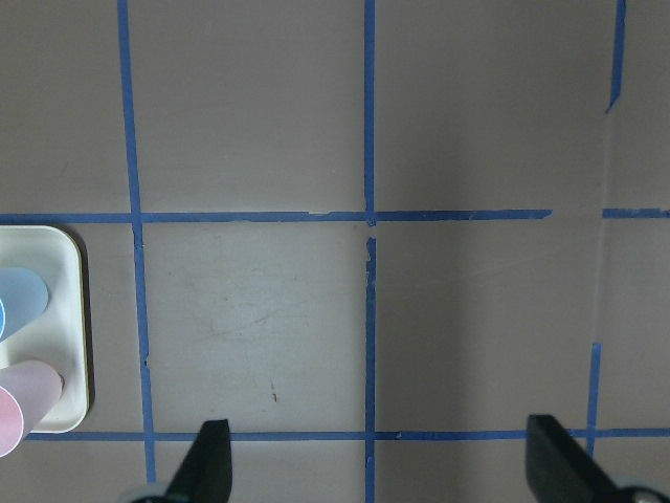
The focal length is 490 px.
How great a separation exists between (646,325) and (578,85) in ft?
0.856

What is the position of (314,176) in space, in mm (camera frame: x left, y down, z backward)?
(24, -78, -492)

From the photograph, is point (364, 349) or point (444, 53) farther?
point (364, 349)

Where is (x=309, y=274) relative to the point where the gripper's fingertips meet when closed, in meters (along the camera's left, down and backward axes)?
(0.042, -0.036, -0.345)

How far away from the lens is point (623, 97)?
482 mm

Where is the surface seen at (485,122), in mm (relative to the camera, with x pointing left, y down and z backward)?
(-147, -131, -485)

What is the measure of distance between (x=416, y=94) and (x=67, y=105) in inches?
13.64

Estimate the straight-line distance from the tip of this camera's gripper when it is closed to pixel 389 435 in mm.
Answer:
398

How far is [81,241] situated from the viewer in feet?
1.643

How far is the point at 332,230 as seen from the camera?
0.499m

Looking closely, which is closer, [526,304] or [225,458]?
[225,458]

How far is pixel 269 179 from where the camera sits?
49.2 centimetres

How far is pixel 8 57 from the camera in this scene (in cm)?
47.5

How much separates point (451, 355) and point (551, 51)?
322 millimetres

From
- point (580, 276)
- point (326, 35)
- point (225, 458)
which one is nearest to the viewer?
point (225, 458)

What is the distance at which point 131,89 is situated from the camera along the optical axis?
1.575ft

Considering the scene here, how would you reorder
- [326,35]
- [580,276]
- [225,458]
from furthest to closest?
[580,276] → [326,35] → [225,458]

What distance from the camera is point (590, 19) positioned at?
471mm

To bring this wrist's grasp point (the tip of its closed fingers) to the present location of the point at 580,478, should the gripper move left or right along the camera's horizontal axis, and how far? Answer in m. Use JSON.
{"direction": "right", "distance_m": 0.044}

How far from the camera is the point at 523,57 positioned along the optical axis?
476 mm

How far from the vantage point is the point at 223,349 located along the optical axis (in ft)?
1.695

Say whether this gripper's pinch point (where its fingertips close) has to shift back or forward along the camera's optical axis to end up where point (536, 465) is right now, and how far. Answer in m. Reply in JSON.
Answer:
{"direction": "back", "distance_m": 0.022}

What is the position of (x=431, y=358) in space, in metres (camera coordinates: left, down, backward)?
(-0.100, 0.113, -0.518)

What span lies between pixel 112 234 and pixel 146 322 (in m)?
0.098

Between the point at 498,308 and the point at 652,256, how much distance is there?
168mm

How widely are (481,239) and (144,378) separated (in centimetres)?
38.5
